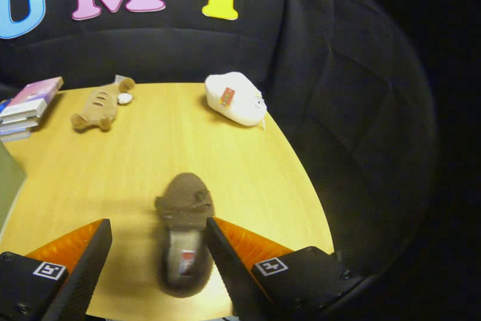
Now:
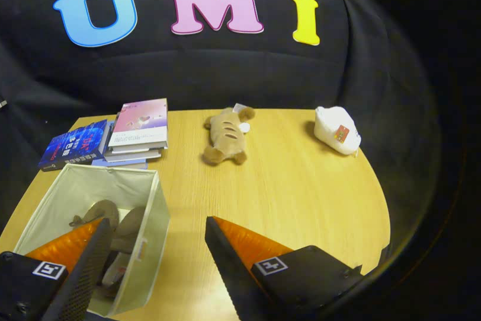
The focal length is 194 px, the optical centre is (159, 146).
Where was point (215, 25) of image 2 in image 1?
[113, 8]
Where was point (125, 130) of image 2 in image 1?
[15, 104]
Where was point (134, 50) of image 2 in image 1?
[44, 37]
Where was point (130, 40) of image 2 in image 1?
[40, 29]
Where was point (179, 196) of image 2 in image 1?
[41, 160]
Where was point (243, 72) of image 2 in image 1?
[142, 49]
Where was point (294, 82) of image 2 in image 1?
[204, 57]
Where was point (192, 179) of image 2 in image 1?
[58, 145]
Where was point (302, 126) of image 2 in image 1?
[198, 97]
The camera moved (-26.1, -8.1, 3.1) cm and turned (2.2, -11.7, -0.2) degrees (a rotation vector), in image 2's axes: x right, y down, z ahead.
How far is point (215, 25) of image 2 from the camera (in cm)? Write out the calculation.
Match in image 1: (113, 8)
Lens distortion: too large to triangulate
Estimated depth ~ 55.6 cm
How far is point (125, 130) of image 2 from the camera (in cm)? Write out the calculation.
Match in image 1: (15, 104)
Lens distortion: too large to triangulate
Estimated depth ~ 55.7 cm
